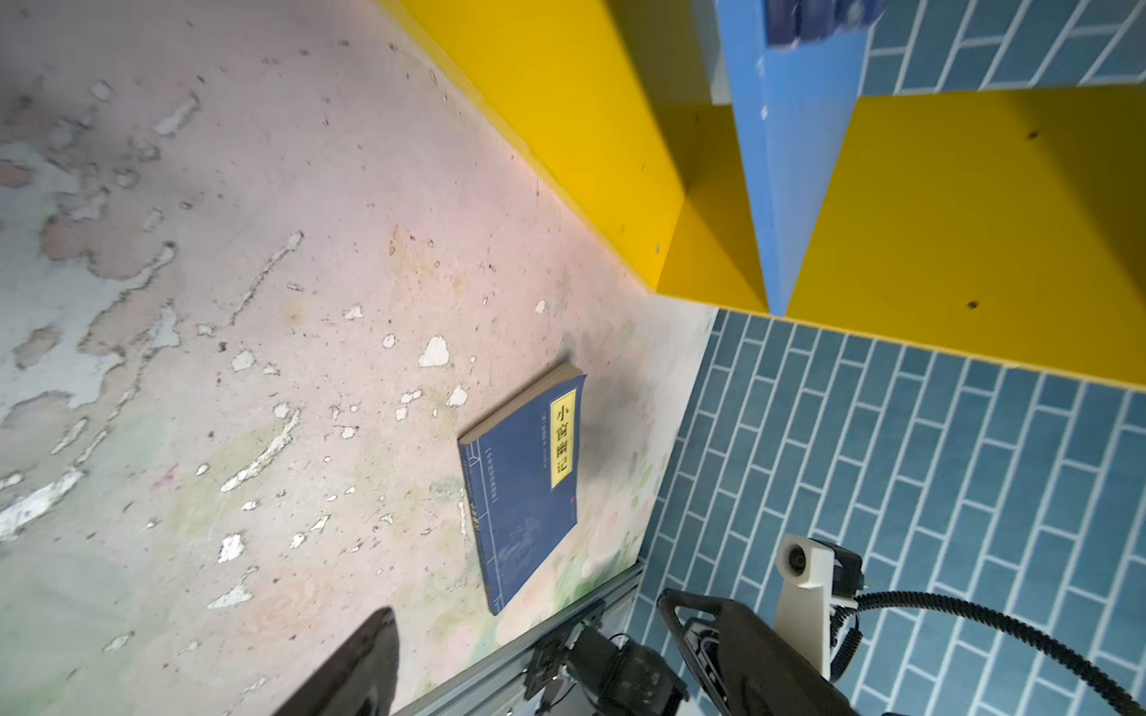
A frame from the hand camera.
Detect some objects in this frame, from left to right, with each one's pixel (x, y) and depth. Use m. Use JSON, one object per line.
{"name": "blue book", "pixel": [520, 462], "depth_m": 0.325}
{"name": "yellow shelf", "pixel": [610, 105], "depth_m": 0.292}

